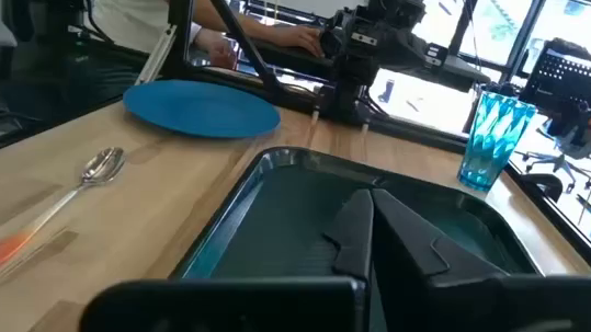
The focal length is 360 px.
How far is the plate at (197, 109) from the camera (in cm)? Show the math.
Actual size ≈ 23.3 cm
Edges: (124, 100), (278, 118)
Size in the image = √((278 − 124)² + (118 − 100)²) = 155 px
Depth = focal length × actual size / size in the image = 360 × 23.3 / 155 = 54.1 cm
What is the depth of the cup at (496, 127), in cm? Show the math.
Actual size ≈ 16.9 cm
Edges: (467, 185), (512, 96)
Size in the image = √((512 − 467)² + (185 − 96)²) = 100 px
Depth = focal length × actual size / size in the image = 360 × 16.9 / 100 = 60.8 cm
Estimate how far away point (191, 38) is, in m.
0.738
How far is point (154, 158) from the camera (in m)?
0.439
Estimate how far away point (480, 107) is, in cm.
59.9
